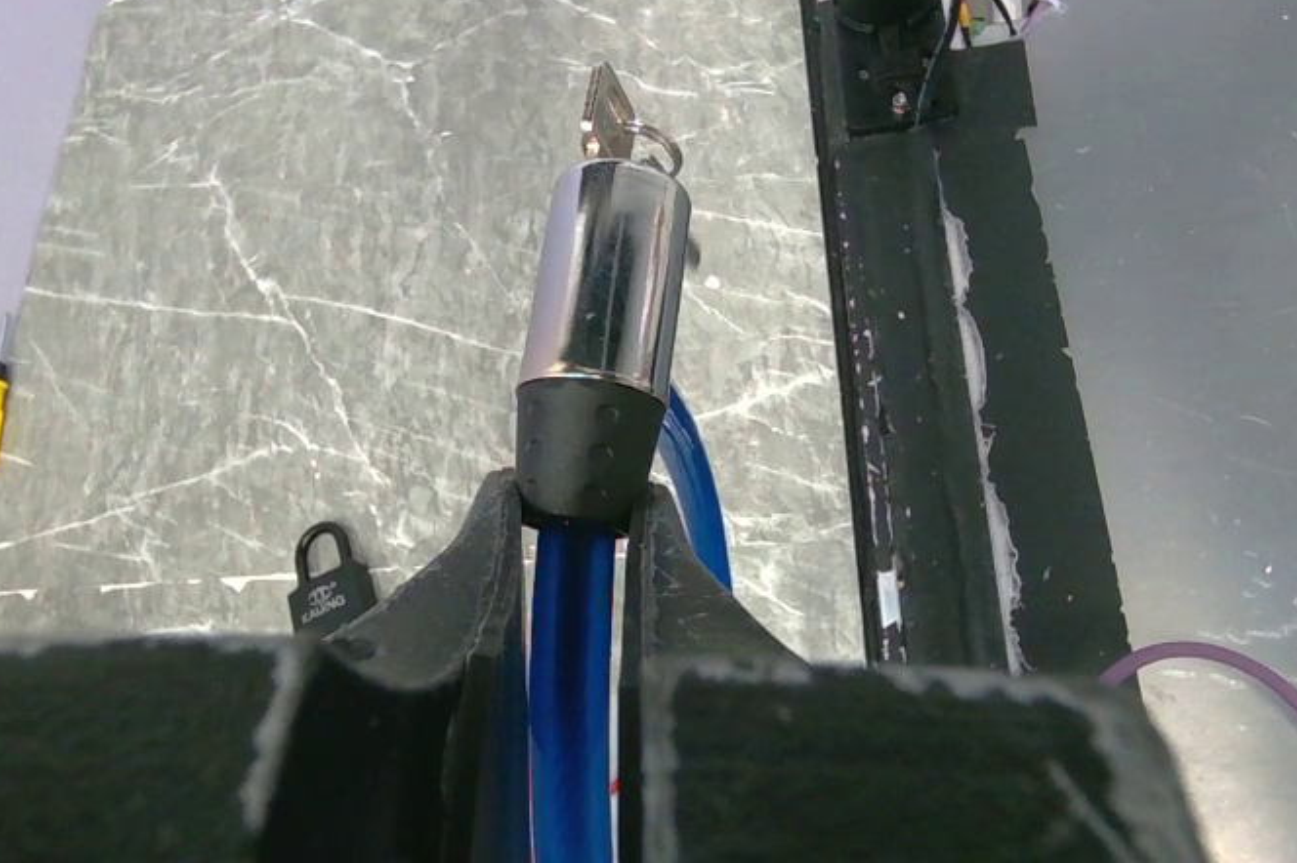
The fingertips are 34.3 cm off the work surface.
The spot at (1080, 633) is 0.0 cm above the work surface.
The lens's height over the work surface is 48.1 cm.
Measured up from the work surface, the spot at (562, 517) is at 36.6 cm.
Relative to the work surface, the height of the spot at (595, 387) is 36.9 cm.
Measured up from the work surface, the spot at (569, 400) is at 37.0 cm.
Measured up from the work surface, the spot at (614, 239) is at 37.0 cm.
